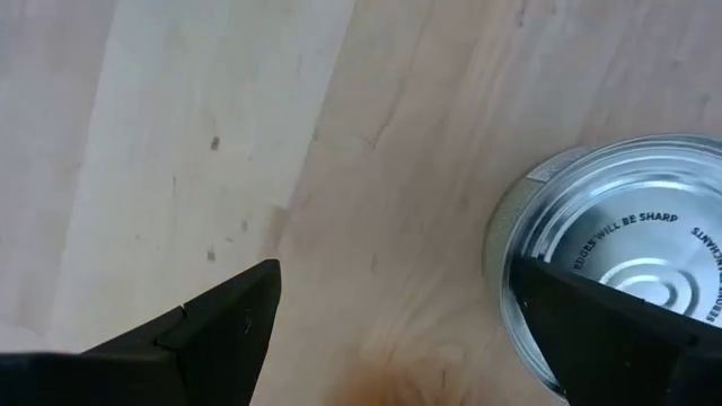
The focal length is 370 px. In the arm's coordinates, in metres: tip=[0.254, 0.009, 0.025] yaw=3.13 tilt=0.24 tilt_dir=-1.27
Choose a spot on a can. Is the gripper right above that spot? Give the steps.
Can: at (610, 213)
Going straight down, the gripper lands at: (396, 242)
Offset right in the picture ≈ 0.066 m
Offset up in the picture ≈ 0.016 m
Picture right, in the arm's axes = (cos(yaw), sin(yaw)) = (cos(3.13), sin(3.13)) = (-1.000, 0.012)
Picture up, in the arm's axes = (-sin(yaw), cos(yaw)) = (-0.012, -1.000)
Move = offset right × picture right + offset up × picture up = 0.066 × (-1.000, 0.012) + 0.016 × (-0.012, -1.000) = (-0.066, -0.015) m
Target = tip + move = (0.254, 0.009) + (-0.066, -0.015) = (0.188, -0.006) m
Length of the move = √((-0.066)² + (-0.015)²) = 0.068 m
Lined up (within 0.02 m)? 0.068 ≥ 0.02, so no
